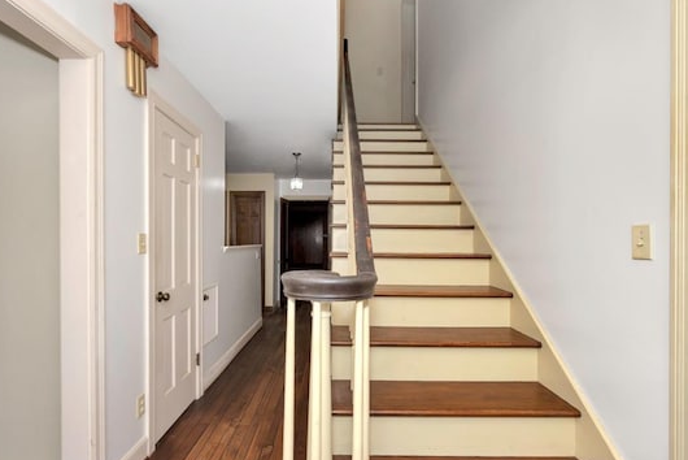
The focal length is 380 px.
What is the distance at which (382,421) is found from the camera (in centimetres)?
137

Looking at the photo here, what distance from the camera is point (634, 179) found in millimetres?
1159

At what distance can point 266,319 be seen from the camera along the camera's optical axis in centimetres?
573

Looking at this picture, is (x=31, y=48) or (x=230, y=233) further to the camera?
(x=230, y=233)

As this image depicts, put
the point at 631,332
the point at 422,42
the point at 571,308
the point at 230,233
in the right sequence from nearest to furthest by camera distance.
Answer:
1. the point at 631,332
2. the point at 571,308
3. the point at 422,42
4. the point at 230,233

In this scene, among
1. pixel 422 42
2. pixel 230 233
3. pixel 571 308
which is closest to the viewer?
pixel 571 308

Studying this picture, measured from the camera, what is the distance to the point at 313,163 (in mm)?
5425

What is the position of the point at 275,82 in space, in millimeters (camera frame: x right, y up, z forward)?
(-482, 1032, 2682)

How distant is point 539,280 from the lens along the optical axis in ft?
5.57

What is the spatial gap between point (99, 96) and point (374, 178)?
6.49 ft

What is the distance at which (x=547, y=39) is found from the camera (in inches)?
65.0

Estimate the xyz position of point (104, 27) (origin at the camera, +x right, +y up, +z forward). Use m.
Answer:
(-1.09, 0.91, 1.72)

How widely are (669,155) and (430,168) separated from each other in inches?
87.3

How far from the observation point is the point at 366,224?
1360mm

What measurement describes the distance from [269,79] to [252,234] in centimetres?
399

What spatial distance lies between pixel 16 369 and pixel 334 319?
1546mm

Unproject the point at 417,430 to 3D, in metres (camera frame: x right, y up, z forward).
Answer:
(0.27, -0.75, 1.38)

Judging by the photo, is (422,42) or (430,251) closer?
(430,251)

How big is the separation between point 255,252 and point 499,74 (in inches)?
146

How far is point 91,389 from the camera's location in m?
1.55

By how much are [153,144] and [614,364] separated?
2356mm

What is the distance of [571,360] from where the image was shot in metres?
1.45

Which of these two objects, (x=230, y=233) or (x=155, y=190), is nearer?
(x=155, y=190)
